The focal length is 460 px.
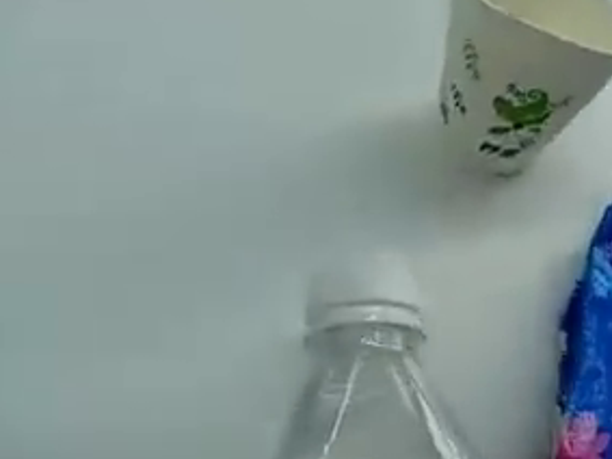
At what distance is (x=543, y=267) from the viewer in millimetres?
165

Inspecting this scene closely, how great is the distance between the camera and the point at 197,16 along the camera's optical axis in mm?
243

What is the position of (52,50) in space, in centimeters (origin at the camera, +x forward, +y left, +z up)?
(23.6, 15.8, 11.5)

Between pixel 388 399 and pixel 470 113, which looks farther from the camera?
pixel 470 113

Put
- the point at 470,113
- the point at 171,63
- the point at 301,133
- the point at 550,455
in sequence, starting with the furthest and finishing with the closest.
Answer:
the point at 171,63 > the point at 301,133 > the point at 470,113 > the point at 550,455

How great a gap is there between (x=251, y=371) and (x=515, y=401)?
0.303ft

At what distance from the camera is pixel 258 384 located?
0.469 feet

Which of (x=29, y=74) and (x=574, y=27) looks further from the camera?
(x=29, y=74)

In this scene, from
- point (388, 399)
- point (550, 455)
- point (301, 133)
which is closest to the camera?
point (388, 399)

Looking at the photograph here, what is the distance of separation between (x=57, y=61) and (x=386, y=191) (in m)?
0.207

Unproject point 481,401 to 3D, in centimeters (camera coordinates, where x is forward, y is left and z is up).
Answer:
(13.9, -5.9, -5.8)

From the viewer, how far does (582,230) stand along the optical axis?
0.574ft

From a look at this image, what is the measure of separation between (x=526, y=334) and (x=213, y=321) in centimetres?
11.4

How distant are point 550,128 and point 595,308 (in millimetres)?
72

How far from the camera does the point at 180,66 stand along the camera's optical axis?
21.9cm

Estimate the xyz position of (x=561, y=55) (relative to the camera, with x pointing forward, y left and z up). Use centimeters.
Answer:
(12.1, -7.6, 5.9)

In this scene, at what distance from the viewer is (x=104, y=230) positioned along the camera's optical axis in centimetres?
17.2

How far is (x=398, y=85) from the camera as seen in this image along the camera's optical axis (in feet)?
0.700

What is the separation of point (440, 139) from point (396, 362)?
129mm

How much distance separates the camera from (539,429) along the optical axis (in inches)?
5.24

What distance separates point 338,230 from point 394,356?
0.263ft

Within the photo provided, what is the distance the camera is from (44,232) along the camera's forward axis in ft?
0.565

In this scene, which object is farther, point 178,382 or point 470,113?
point 470,113
